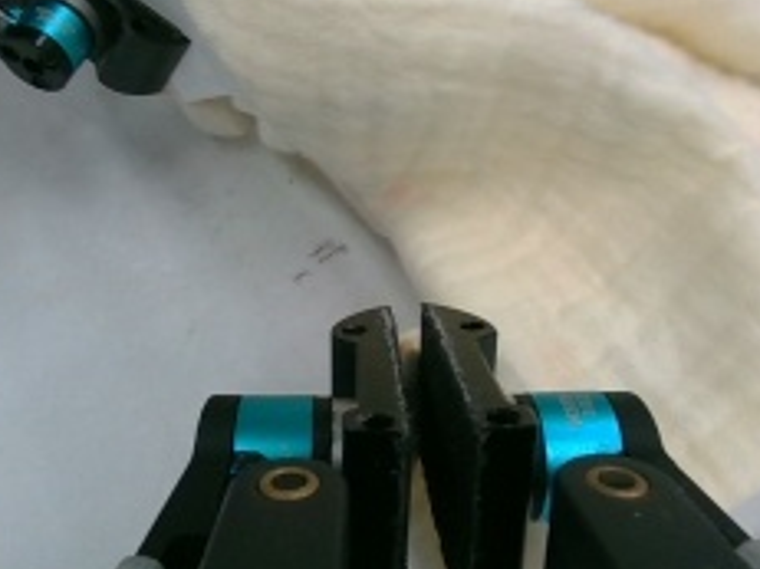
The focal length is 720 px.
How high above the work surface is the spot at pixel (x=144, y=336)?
about 0.0 cm
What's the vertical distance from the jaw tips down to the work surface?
about 4.0 cm
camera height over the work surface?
about 14.1 cm
